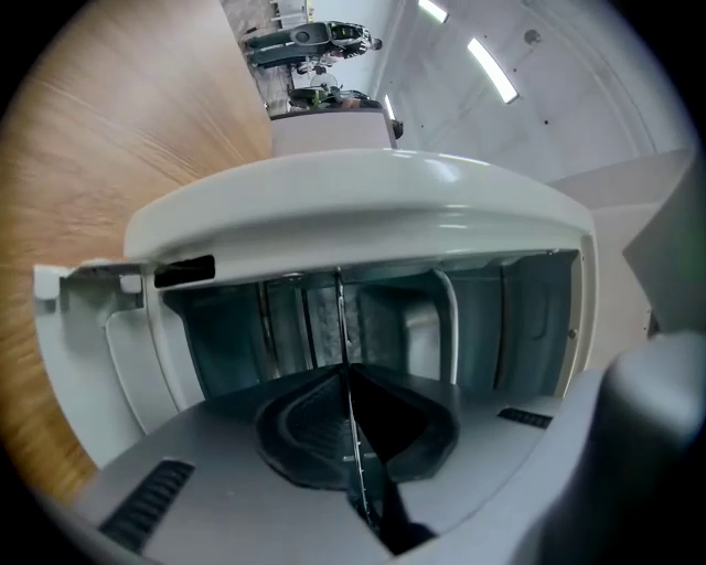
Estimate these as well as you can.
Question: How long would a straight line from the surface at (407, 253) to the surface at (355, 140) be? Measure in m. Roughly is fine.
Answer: About 0.33 m

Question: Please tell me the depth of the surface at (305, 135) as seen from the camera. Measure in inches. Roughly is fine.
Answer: About 10 in

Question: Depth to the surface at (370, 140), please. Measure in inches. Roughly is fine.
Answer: About 10 in

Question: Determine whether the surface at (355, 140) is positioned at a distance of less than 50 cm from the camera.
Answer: Yes

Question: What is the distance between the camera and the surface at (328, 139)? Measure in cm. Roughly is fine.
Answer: About 26 cm

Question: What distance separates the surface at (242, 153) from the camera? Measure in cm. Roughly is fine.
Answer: About 15 cm

